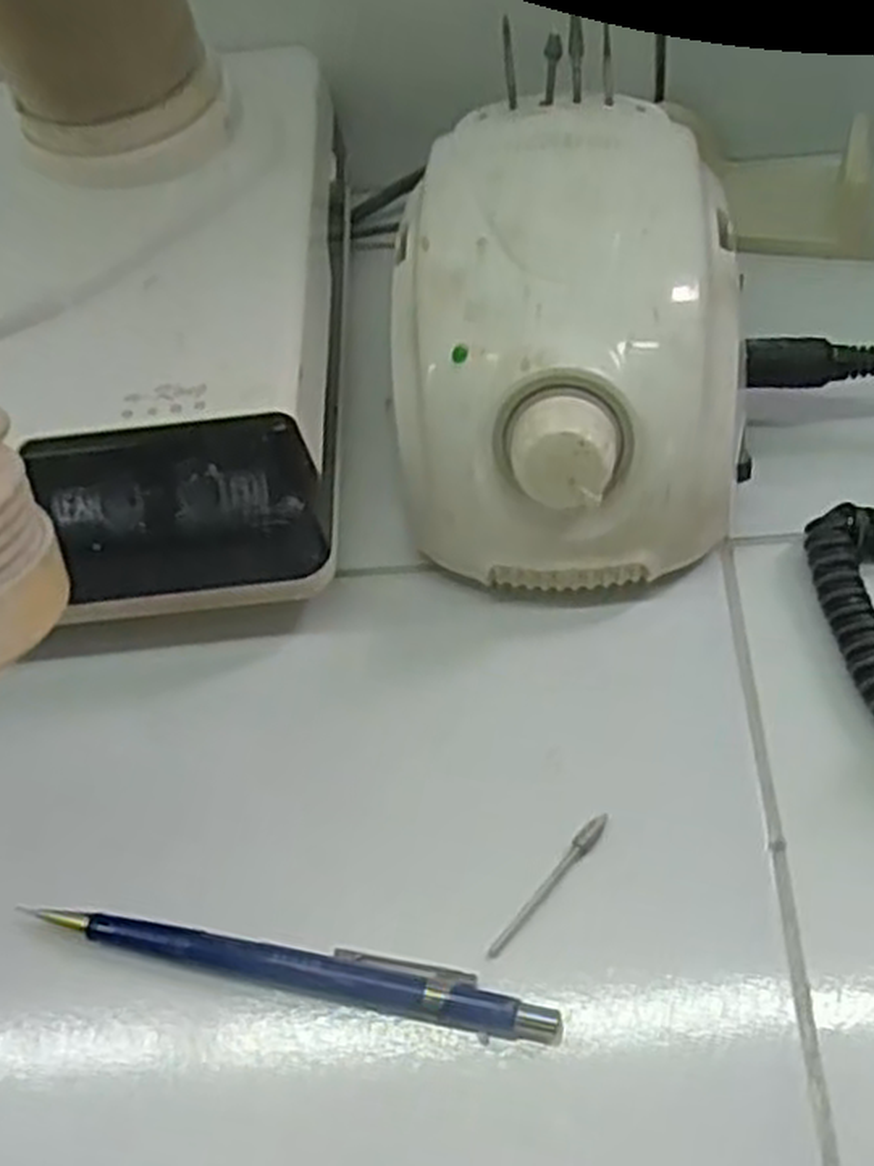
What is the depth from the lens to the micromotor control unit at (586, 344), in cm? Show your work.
Opposite edges: (565, 102), (565, 592)
True size across the line of sight ≈ 15.0 cm
Apparent size = 592 − 102 = 490 px
Focal length ≈ 1050 px
Distance = focal length × true size ÷ apparent size = 1050 × 15.0 ÷ 490 = 32.1 cm
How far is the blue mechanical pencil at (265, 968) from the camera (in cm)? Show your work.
Opposite edges: (27, 910), (563, 1023)
True size across the line of sight ≈ 13.5 cm
Apparent size = √((563 − 27)² + (1023 − 910)²) = 548 px
Distance = focal length × true size ÷ apparent size = 1050 × 13.5 ÷ 548 = 25.9 cm
